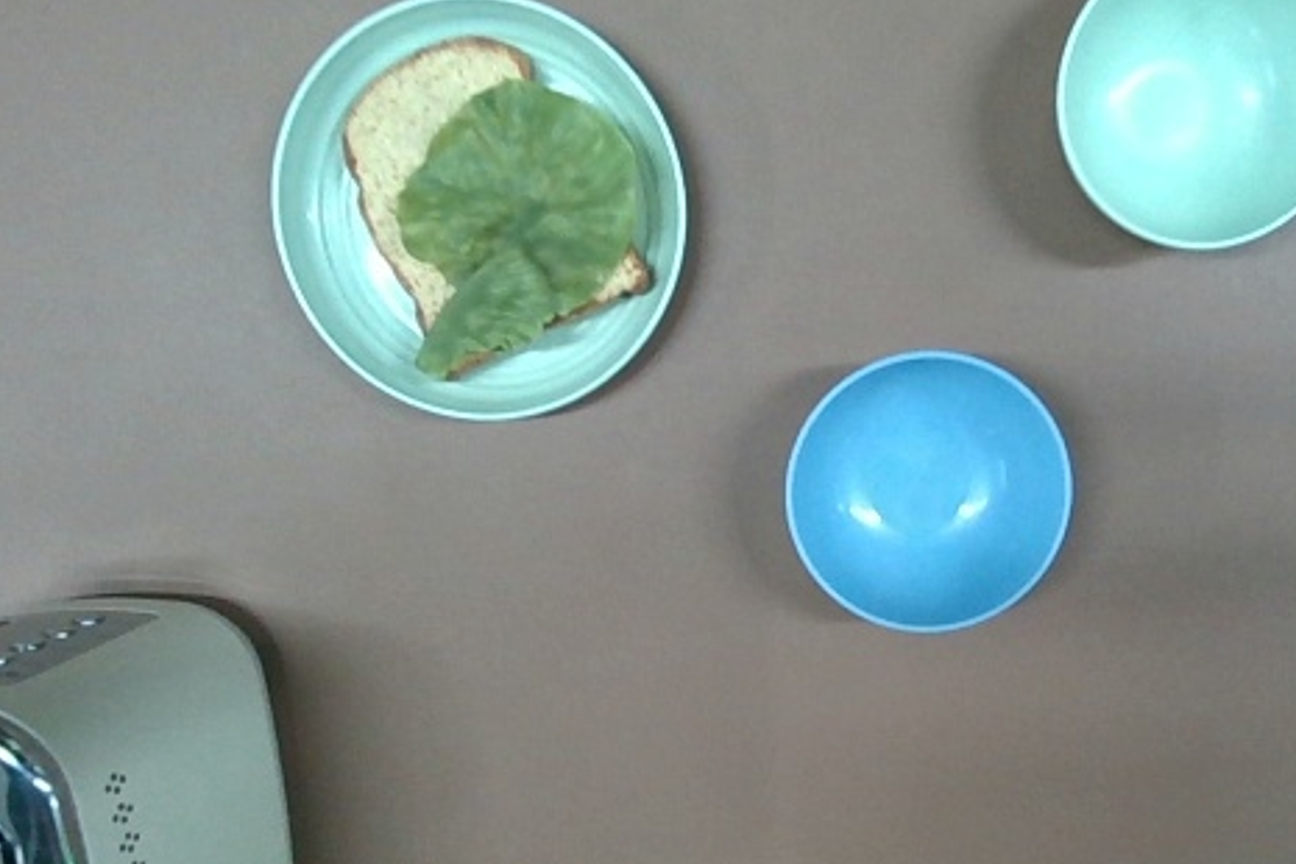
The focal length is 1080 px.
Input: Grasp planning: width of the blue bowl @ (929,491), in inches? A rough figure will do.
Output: 5in
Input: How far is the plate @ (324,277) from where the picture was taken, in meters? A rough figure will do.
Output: 0.53m
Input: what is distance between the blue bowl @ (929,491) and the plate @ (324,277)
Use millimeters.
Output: 318mm
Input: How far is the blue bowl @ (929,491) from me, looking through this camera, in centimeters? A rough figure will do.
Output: 55cm
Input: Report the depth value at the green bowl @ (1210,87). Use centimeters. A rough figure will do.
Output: 52cm
